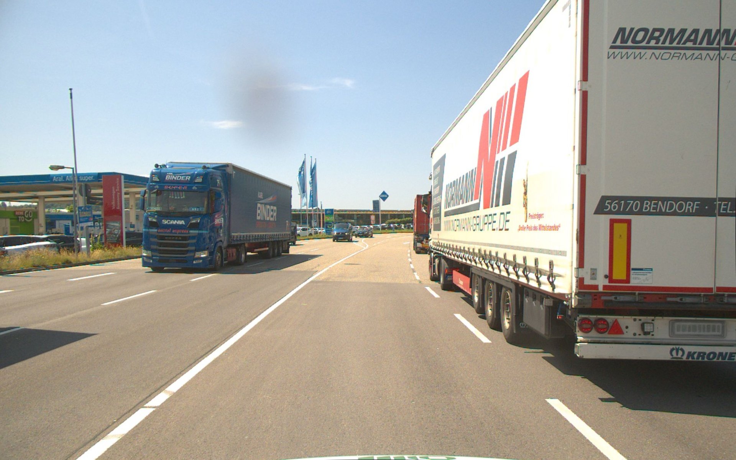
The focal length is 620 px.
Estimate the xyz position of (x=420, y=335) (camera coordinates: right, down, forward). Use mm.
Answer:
(698, 1555, 9275)

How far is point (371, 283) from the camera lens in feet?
61.9

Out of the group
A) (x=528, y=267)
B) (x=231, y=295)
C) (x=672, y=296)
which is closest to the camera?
(x=672, y=296)

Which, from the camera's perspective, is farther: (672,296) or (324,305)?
(324,305)

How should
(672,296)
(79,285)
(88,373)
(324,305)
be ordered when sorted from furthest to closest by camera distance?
(79,285), (324,305), (88,373), (672,296)

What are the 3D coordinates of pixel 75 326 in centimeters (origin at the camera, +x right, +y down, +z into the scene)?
(-479, 153, 992)

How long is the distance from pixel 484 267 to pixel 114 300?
27.0 feet

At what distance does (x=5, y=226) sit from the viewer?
10239mm

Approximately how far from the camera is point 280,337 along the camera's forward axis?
8996 mm

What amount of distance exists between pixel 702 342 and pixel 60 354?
712cm

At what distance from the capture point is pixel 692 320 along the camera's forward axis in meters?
7.64

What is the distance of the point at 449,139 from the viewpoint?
1508 centimetres

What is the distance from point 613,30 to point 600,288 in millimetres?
2036

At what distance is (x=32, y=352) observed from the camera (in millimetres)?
7720

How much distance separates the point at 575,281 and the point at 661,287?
29.1 inches

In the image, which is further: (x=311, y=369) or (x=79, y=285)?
(x=79, y=285)

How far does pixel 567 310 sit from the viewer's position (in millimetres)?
6068

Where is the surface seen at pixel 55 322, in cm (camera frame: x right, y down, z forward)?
(-539, 154, 1046)

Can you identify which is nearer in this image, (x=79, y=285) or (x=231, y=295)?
(x=231, y=295)

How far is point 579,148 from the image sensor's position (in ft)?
18.2

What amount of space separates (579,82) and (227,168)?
801 inches

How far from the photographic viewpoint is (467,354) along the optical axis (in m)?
7.81

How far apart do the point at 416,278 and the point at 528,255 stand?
13938 millimetres
